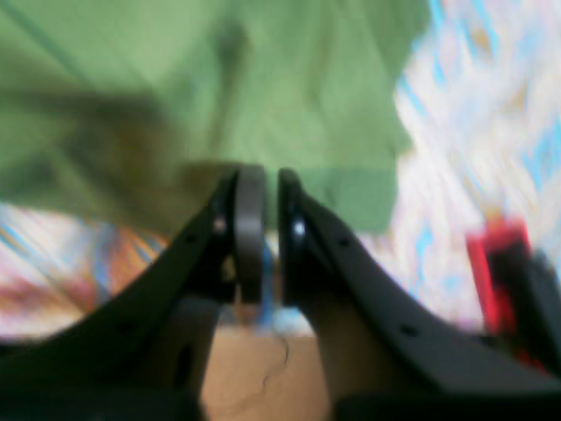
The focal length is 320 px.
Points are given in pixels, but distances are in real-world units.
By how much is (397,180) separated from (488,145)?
0.050m

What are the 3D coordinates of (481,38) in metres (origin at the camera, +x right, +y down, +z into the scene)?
(0.092, -0.079, 0.152)

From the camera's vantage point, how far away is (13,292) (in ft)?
0.469

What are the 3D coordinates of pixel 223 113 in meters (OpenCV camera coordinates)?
(-0.026, -0.043, 0.141)

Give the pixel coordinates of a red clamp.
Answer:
[498, 258]

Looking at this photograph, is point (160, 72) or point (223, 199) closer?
point (223, 199)

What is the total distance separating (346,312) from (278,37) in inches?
4.68

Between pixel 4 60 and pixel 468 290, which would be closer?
pixel 4 60

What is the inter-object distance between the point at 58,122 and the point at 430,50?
0.547ft

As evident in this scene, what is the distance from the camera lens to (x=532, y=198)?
17.8cm

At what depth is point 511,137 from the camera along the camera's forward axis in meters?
0.167

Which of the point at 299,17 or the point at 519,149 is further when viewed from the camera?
the point at 519,149

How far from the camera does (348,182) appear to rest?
0.158 m

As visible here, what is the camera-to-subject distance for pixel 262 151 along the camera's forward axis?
148mm

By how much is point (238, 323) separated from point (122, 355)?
0.128m

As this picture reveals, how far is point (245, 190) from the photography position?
0.098m

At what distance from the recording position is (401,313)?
62mm

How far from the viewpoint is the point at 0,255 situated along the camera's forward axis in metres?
0.138
